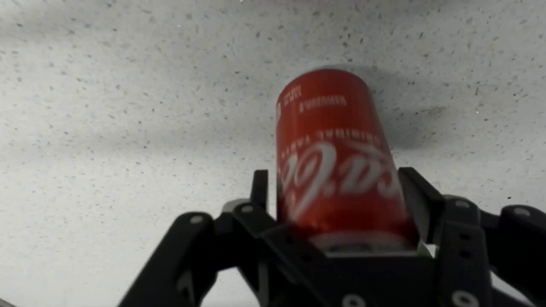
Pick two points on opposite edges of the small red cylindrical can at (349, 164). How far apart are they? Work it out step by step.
Actual size ≈ 5.7 cm
Edges: (277, 188), (389, 151)
Apparent size = √((389 − 277)² + (188 − 151)²) = 118 px
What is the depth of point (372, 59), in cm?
16.7
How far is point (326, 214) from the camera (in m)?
0.126
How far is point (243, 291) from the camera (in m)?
0.410
